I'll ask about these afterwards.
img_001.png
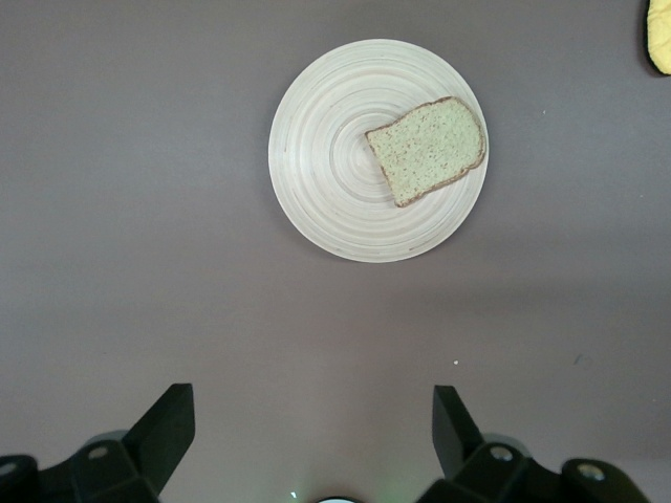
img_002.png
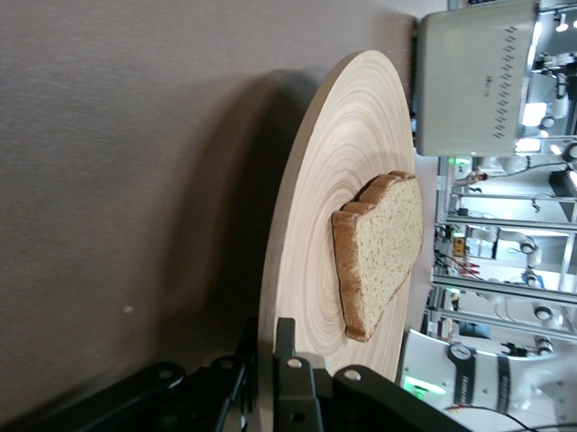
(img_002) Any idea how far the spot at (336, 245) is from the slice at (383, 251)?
62 millimeters
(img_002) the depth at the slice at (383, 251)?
287 millimeters
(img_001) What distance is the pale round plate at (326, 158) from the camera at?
594 millimeters
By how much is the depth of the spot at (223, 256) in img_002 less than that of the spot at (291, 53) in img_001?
418 millimeters
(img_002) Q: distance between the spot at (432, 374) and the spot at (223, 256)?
615 millimeters
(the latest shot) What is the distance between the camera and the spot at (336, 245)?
245 millimeters
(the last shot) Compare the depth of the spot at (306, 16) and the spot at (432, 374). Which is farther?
the spot at (432, 374)
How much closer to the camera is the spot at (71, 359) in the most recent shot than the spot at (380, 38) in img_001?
474 millimeters
